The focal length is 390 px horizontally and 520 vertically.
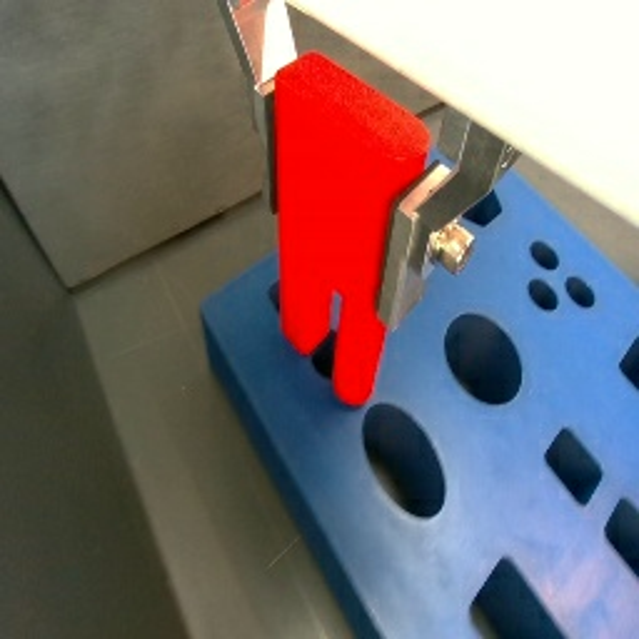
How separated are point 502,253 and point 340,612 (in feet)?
0.599

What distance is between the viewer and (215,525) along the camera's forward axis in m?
0.205

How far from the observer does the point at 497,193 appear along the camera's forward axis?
267 millimetres

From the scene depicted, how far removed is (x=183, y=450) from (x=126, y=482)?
0.102 feet

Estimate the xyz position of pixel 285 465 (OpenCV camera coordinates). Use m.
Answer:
(-0.012, 0.048, 0.175)

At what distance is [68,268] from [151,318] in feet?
0.189

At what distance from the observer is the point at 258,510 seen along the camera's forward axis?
0.691 ft

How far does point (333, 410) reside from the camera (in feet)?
0.611

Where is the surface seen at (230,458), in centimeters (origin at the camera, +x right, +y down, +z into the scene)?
(-4.6, 5.8, 22.1)

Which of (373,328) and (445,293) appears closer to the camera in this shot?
(373,328)

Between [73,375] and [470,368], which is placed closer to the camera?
[73,375]

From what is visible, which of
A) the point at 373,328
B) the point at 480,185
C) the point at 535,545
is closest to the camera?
the point at 480,185

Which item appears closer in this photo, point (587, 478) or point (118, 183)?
point (587, 478)

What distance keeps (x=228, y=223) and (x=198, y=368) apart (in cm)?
9.5

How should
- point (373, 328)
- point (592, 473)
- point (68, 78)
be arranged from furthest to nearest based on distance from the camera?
point (68, 78) → point (592, 473) → point (373, 328)

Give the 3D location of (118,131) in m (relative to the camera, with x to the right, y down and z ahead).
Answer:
(-0.126, -0.093, 0.252)

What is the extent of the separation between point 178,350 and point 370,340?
0.465 feet

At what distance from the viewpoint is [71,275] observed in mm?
251

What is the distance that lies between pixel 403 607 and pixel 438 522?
0.102ft

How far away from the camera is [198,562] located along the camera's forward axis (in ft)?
0.645

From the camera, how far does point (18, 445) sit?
139 mm

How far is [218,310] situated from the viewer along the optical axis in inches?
8.03

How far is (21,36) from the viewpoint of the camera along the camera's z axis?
0.220 metres
